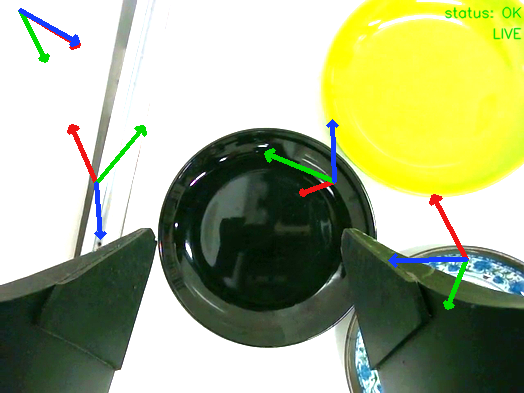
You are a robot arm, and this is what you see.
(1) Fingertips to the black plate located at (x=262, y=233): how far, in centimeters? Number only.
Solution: 7.8
